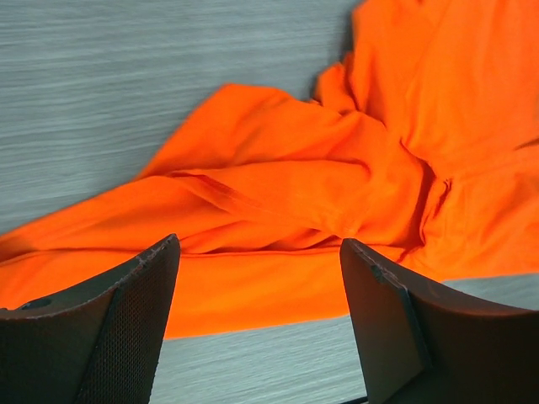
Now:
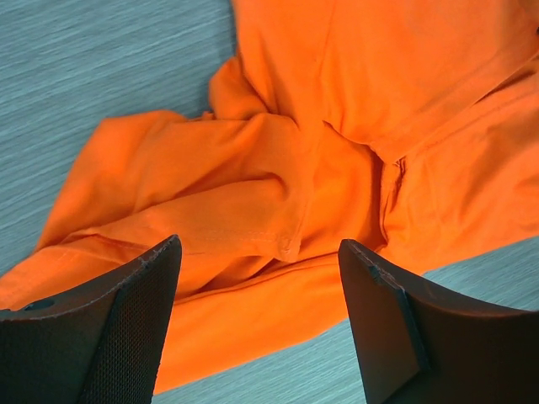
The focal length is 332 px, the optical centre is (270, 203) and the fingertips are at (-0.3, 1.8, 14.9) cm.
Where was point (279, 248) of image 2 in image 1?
[342, 225]
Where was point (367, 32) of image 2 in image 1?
[446, 72]
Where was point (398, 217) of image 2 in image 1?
[437, 226]
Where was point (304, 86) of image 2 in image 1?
[398, 99]
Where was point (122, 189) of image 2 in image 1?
[228, 144]
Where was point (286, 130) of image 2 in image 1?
[377, 130]
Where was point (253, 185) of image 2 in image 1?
[340, 166]
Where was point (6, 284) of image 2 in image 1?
[105, 201]
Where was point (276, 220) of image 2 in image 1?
[349, 200]
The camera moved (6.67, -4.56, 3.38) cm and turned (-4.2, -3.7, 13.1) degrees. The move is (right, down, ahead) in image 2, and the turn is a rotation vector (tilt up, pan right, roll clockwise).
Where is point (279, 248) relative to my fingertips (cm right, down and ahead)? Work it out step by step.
Same point in image 1: (342, 225)
Lens distortion: small
Without the rotation = (342, 225) rotated by (4.2, 3.7, -13.1) degrees = (365, 181)
Shift in x = 365 - 279 = 86 px
Pixels from centre = 365 - 270 = 95 px
Depth = (focal length * move right - pixels from centre * move ahead) / shift = (332 * 6.67 - 95 * 3.38) / 86 = (2214.44 - 321.1) / 86 = 1893.34 / 86 = 22.0 cm
Right of the camera = (x - centre x) * depth / focal length = (279 - 270) * 22.0 / 332 = 0.6 cm
Down from the camera = (y - centre y) * depth / focal length = (248 - 203) * 22.0 / 332 = 3.0 cm
Offset = (right, down, depth) - fingertips = (0.6, 3.0, 22.0) - (-0.3, 1.8, 14.9) = (0.9, 1.2, 7.1) cm
Between the fingers? no
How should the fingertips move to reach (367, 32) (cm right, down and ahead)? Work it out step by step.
Same point in image 1: (446, 72)
Lens distortion: small
Without the rotation = (446, 72) rotated by (4.2, 3.7, -13.1) degrees = (441, -4)
Shift in x = 441 - 367 = 74 px
Pixels from centre = 441 - 270 = 171 px
Depth = (focal length * move right - pixels from centre * move ahead) / shift = (332 * 6.67 - 171 * 3.38) / 74 = (2214.44 - 577.98) / 74 = 1636.46 / 74 = 22.1 cm
Right of the camera: about 6.5 cm
Down from the camera: about -11.6 cm
Offset = (right, down, depth) - fingertips = (6.5, -11.6, 22.1) - (-0.3, 1.8, 14.9) = (6.8, -13.4, 7.2) cm
Between the fingers? no
